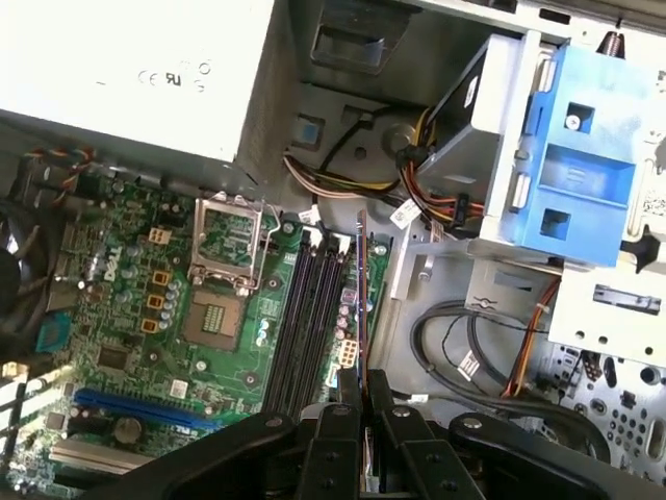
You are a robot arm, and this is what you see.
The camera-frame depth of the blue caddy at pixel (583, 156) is 16.4 centimetres.
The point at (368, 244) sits 31.6 centimetres from the camera.
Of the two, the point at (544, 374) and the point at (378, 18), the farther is the point at (544, 374).
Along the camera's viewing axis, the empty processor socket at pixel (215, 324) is 31.2 centimetres out.
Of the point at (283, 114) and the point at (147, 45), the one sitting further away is the point at (283, 114).
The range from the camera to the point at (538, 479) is 9.0 centimetres.
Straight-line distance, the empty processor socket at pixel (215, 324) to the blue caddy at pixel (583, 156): 25.8 centimetres.
